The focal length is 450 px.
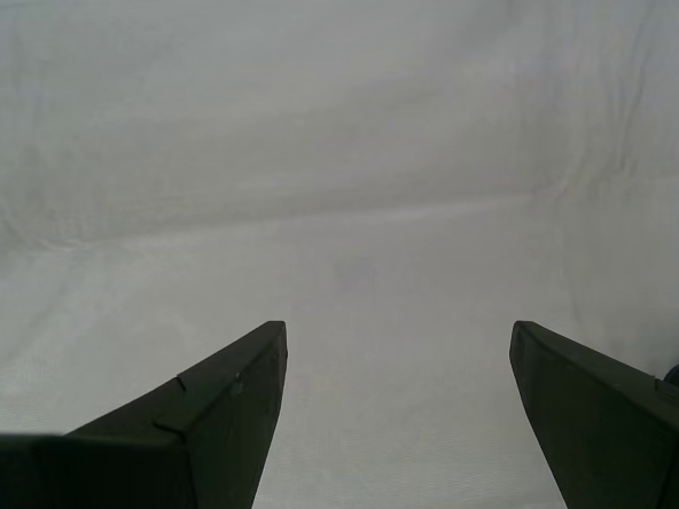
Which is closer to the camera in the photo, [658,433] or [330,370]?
[658,433]

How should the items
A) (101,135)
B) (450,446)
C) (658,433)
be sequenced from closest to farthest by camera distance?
(658,433)
(450,446)
(101,135)

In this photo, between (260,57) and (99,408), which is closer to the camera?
(99,408)

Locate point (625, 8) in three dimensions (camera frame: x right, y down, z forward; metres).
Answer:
(0.195, -0.168, 0.302)

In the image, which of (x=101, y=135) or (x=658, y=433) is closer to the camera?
(x=658, y=433)

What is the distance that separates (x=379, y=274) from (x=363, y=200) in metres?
0.05

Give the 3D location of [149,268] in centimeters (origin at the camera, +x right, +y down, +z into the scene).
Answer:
(-11.1, 0.9, 26.7)

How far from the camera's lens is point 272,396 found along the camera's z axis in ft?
0.30

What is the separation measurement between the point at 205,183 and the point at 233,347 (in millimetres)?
209

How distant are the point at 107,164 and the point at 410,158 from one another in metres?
0.19

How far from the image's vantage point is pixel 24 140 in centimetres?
28.7

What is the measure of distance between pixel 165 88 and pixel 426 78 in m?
0.17

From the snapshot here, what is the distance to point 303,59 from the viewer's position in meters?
0.30

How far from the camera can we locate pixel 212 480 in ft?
0.21

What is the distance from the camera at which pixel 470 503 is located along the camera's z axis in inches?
9.23

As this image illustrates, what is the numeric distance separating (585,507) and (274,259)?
212 mm

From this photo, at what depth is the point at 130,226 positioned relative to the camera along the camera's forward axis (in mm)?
273

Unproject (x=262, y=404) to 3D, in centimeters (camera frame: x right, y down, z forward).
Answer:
(-1.5, 2.8, 8.5)

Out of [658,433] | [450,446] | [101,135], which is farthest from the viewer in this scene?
[101,135]

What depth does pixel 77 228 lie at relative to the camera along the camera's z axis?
27.3cm

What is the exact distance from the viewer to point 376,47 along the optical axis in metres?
0.30

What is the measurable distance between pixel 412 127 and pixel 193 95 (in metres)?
0.14

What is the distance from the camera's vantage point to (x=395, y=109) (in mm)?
287
